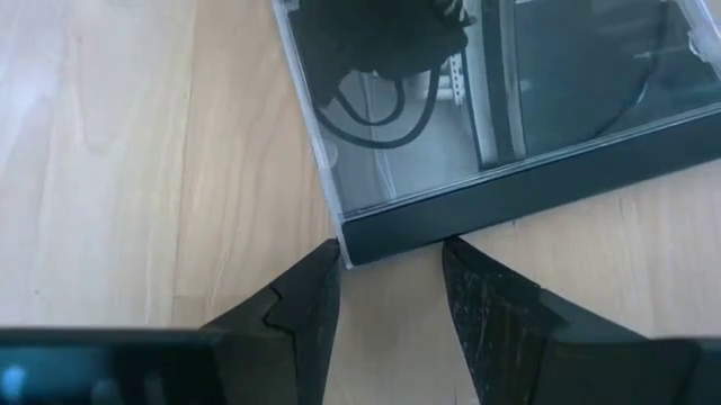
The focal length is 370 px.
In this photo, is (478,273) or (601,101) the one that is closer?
(478,273)

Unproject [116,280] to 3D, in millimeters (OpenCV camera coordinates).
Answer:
(-77, 25, 114)

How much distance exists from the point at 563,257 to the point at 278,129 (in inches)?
3.91

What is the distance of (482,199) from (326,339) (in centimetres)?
6.5

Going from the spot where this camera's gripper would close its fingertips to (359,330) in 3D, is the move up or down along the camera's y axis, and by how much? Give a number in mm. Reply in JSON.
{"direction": "down", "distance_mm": 22}

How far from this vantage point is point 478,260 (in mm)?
90

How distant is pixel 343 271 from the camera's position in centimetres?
11.2

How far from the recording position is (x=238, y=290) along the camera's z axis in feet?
0.372

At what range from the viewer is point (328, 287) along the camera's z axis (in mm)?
82

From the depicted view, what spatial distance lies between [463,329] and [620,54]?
11.1cm

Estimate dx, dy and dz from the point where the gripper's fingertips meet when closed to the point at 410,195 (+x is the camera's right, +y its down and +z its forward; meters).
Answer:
(0.005, -0.020, 0.007)

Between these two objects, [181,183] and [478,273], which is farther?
[181,183]

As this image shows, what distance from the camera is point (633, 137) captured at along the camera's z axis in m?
0.119

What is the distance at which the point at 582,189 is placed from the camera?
11.5cm

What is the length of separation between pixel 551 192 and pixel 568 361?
0.072 metres

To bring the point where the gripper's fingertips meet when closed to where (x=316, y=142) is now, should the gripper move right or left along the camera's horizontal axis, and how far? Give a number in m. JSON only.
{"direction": "left", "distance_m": 0.025}

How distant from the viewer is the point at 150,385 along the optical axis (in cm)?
3.4

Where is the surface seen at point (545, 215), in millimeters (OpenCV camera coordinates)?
(60, 5, 117)

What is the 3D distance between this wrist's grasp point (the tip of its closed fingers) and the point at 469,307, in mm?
27

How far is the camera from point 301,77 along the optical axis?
12.3 centimetres

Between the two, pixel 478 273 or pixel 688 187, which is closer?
pixel 478 273

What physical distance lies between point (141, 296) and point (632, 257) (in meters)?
0.154

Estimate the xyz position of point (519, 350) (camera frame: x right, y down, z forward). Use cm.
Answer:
(3.0, 2.8, 6.8)

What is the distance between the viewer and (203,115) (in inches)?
4.70

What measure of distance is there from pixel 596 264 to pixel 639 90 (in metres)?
0.063
